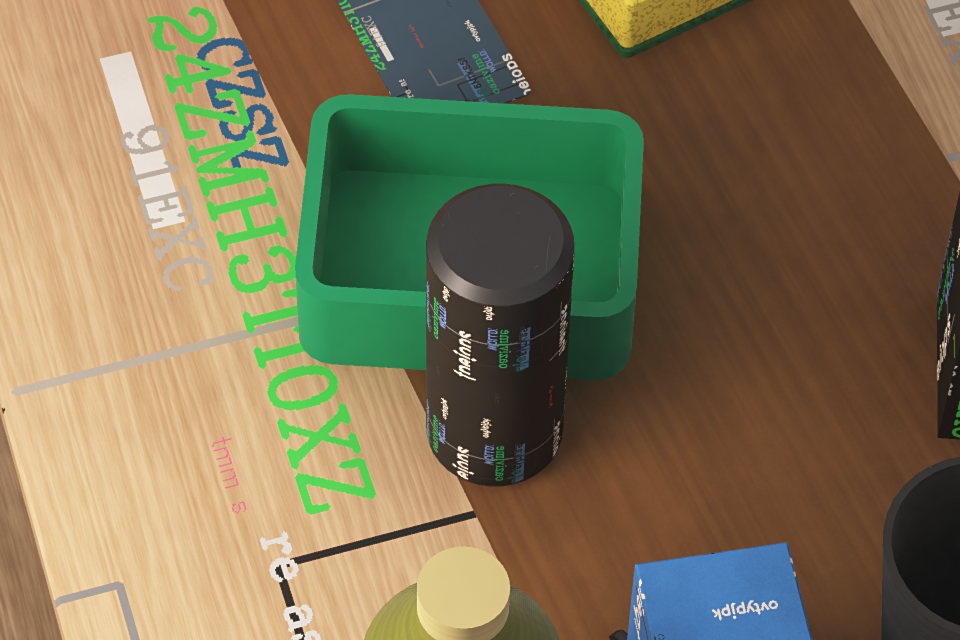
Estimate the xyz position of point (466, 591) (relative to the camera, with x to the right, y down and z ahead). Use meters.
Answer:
(-0.004, 0.087, 1.107)

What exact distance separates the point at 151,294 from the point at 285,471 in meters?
0.099

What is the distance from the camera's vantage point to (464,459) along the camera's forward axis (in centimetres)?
131.0

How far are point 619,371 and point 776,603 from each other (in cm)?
17.1

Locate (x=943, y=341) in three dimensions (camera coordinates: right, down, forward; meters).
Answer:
(0.180, 0.008, 1.341)

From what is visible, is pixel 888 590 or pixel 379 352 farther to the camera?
pixel 379 352

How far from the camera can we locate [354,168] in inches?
55.21

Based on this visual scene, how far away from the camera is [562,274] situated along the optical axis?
1223 millimetres

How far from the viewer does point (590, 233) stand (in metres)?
1.388

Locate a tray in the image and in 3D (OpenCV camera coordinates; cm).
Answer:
(422, 165), at (-2.3, -6.3, 139.8)

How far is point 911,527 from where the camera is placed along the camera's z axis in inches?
48.23

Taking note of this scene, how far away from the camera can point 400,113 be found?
1369 mm

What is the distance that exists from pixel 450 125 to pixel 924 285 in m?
0.200

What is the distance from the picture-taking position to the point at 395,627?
1137mm

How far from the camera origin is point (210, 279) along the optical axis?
1.378 m

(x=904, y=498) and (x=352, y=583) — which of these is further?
(x=352, y=583)

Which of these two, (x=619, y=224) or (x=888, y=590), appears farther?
(x=619, y=224)

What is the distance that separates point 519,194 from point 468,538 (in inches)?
5.93
